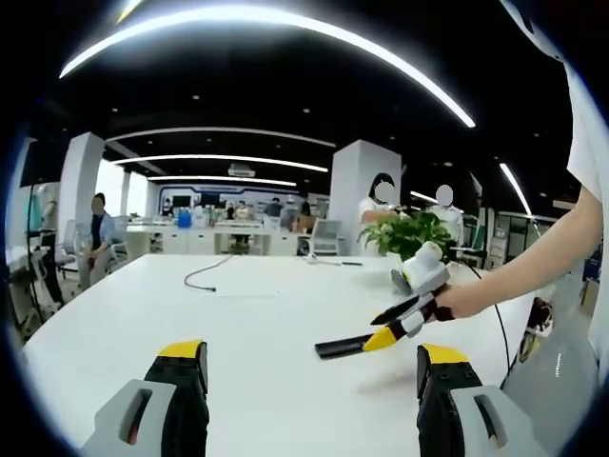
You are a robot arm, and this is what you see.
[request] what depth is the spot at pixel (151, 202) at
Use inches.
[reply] 161.8 inches
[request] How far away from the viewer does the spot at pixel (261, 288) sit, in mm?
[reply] 637 millimetres
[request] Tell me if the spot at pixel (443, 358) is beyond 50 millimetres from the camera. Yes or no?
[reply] yes
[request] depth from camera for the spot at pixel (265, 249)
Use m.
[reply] 2.903 metres
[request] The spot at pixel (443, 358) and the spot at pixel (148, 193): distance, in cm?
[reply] 633.4 centimetres
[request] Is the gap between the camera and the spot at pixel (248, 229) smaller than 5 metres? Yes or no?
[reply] yes
